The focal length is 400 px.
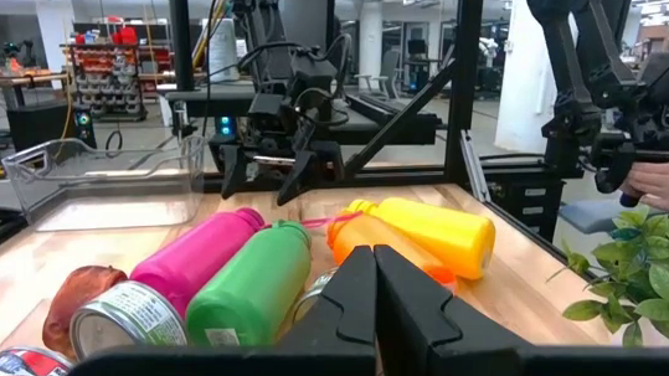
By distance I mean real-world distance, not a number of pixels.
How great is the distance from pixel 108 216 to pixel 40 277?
0.473 feet

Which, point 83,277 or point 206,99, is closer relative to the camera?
point 83,277

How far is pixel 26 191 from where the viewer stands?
554 mm

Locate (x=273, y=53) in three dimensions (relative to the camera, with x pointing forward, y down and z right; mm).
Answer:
(622, -207, -94)

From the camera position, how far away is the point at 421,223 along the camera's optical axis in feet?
1.528

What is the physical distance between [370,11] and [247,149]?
3938 mm

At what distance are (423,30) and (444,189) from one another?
12.532 feet

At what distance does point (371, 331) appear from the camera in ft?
0.203

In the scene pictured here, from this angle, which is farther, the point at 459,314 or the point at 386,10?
the point at 386,10

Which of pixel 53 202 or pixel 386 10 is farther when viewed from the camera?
pixel 386 10

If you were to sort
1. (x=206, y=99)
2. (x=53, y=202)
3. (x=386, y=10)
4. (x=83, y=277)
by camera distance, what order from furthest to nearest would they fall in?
(x=386, y=10), (x=206, y=99), (x=53, y=202), (x=83, y=277)

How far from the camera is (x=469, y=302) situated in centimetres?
41.7

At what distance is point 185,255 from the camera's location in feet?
1.221

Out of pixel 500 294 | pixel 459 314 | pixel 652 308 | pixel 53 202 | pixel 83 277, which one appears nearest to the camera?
pixel 459 314

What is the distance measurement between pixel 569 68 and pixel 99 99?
435.4 cm

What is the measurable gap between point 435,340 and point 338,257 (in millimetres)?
422

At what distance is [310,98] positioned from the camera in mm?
527

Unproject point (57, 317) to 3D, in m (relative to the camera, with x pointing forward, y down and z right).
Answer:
(0.327, 0.106, -0.227)

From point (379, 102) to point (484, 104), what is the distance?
3.713 metres

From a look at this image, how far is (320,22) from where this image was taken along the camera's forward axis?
90.9cm

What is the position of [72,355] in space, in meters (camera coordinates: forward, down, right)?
(0.328, 0.138, -0.216)

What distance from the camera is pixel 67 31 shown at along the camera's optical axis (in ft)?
13.296

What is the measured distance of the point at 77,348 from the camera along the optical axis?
29.5 cm
